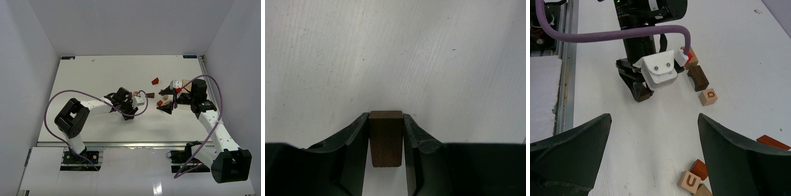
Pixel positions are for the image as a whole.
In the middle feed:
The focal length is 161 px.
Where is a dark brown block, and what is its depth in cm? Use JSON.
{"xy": [386, 139], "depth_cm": 13.9}
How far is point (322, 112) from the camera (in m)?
0.15
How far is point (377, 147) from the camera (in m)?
0.14
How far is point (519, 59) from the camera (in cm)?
16.2
